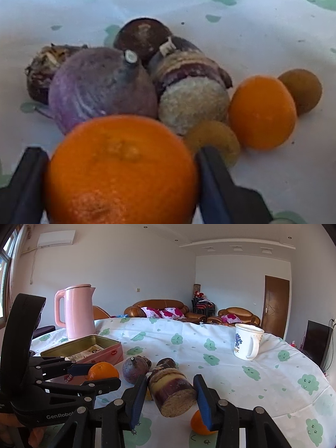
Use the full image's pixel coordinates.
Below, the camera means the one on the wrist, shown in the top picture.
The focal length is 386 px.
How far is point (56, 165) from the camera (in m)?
0.10
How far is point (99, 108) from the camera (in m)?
0.16
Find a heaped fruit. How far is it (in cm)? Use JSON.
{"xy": [132, 82], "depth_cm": 16.5}
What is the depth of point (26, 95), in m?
0.23
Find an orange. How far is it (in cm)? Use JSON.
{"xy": [121, 190], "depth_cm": 9.5}
